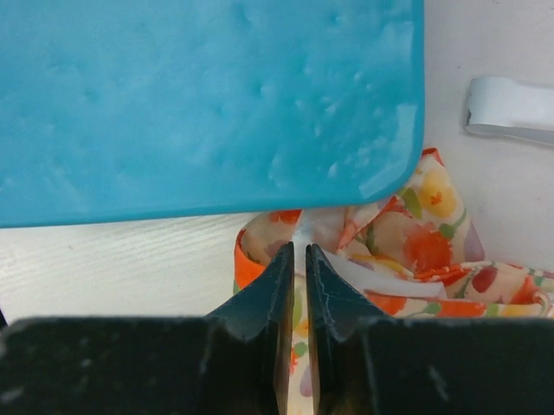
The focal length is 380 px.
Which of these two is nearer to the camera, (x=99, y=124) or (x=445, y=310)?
(x=99, y=124)

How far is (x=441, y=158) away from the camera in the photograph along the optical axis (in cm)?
19.5

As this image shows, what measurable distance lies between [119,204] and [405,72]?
11.5 centimetres

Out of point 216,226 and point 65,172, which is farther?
point 216,226

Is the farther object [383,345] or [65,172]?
[65,172]

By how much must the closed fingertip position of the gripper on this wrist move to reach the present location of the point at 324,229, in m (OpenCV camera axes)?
(0.013, -0.007, 0.021)

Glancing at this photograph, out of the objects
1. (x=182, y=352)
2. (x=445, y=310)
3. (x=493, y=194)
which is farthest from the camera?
(x=493, y=194)

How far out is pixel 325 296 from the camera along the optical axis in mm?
90

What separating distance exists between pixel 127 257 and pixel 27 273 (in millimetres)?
58

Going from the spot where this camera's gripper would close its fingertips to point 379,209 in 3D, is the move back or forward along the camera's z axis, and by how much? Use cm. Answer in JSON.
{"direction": "forward", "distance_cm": 2.4}

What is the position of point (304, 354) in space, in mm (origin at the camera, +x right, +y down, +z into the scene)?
(15, 79, 198)

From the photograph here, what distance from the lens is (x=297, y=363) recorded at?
200 mm

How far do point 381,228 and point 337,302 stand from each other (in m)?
0.10

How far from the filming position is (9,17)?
5.30 inches

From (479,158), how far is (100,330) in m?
0.21

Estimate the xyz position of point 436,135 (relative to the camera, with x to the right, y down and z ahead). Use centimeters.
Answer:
(8.5, -3.8, 19.2)

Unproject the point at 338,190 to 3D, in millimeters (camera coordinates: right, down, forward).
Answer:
(23, -6, 138)

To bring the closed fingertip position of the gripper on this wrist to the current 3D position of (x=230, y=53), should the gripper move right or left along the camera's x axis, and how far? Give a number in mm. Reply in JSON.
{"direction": "left", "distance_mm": 25}

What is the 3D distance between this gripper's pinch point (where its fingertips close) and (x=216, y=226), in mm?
72

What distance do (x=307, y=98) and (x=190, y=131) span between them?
4.4 centimetres

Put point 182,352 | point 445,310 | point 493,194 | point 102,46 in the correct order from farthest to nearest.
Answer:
point 493,194
point 445,310
point 102,46
point 182,352

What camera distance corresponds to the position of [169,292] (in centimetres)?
21.6

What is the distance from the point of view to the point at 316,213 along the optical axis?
0.17 m

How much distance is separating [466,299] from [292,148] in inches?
4.82

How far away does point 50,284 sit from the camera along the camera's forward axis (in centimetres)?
21.8

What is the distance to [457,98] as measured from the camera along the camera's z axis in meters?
0.19

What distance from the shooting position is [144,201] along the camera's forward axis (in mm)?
140
